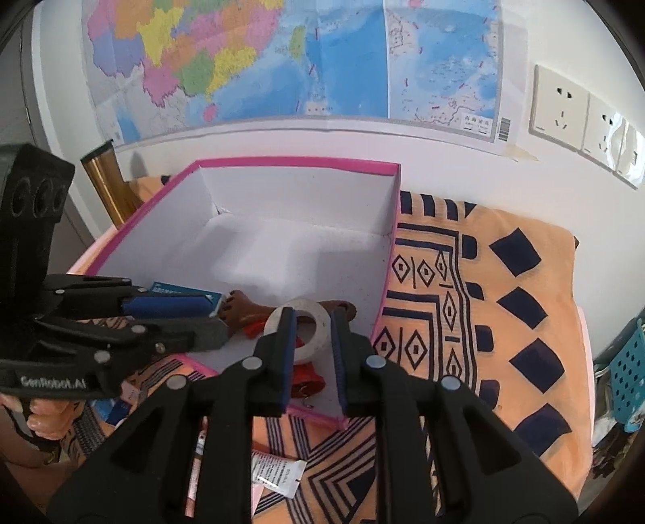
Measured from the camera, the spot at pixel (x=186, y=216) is 337 millimetres away.
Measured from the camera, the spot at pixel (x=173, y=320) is 110 millimetres away.
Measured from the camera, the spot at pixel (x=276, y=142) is 334 millimetres away.
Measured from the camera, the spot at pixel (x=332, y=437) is 164 millimetres away.
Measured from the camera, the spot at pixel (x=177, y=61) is 273 millimetres away.
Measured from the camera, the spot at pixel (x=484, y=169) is 238 millimetres away.
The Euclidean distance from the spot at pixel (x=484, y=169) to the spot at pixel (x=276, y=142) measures 286 millimetres.
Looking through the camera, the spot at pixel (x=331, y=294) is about 266 millimetres away.
